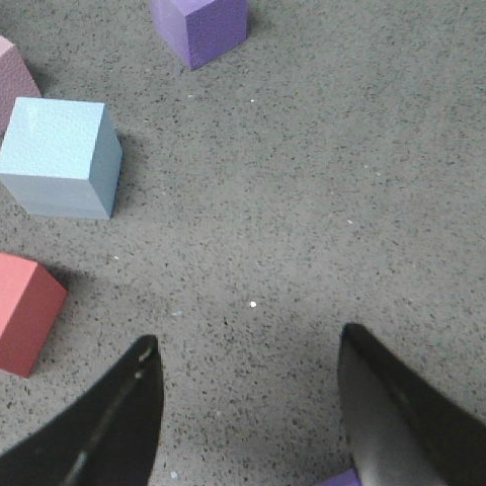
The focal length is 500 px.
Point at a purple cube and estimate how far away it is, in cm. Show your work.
Location: (200, 29)
Edges: (160, 34), (246, 34)
Span in pixels = 246 − 160 = 86 px
Actual span ≈ 7.5 cm
Distance = focal length × actual span / span in pixels = 500 × 7.5 / 86 = 43.6 cm
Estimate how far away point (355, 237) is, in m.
0.375
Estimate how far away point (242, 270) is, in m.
0.361
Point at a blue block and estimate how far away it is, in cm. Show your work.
Location: (61, 154)
Edges: (0, 153), (120, 163)
Span in pixels = √((120 − 0)² + (163 − 153)²) = 120 px
Actual span ≈ 8.3 cm
Distance = focal length × actual span / span in pixels = 500 × 8.3 / 120 = 34.6 cm
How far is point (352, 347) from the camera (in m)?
0.105
